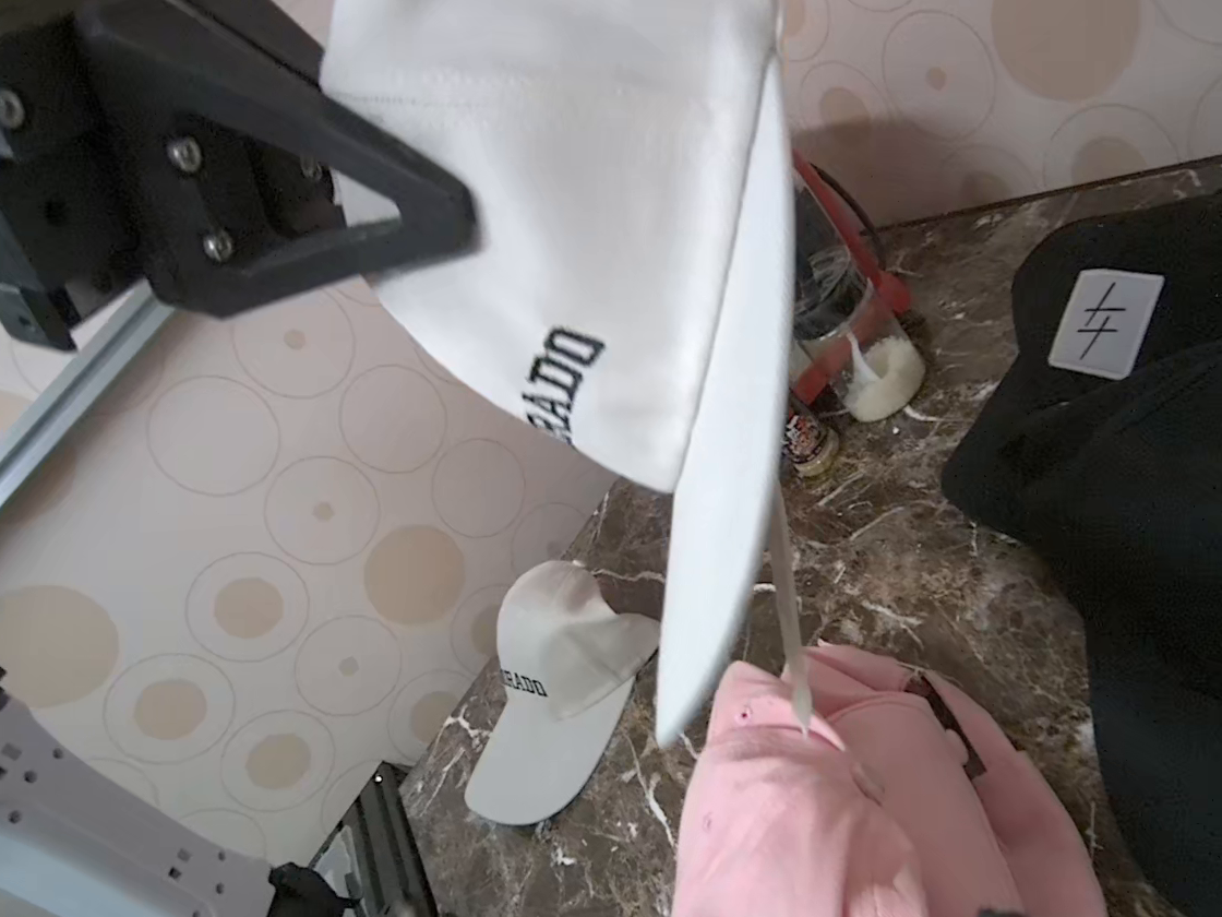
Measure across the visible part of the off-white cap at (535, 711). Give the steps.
True span ≈ 20.5 cm
Edges: (483, 815), (598, 588)
Apparent span = √((598 − 483)² + (815 − 588)²) = 254 px
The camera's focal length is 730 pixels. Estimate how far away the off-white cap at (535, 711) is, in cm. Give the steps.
Distance from the camera = focal length × true span ÷ apparent span = 730 × 20.5 ÷ 254 = 58.9 cm
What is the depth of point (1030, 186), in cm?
62.5
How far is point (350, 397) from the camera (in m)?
0.74
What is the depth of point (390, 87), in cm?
16.2
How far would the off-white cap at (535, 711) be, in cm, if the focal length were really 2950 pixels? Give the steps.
Distance from the camera = focal length × true span ÷ apparent span = 2950 × 20.5 ÷ 254 = 238.1 cm
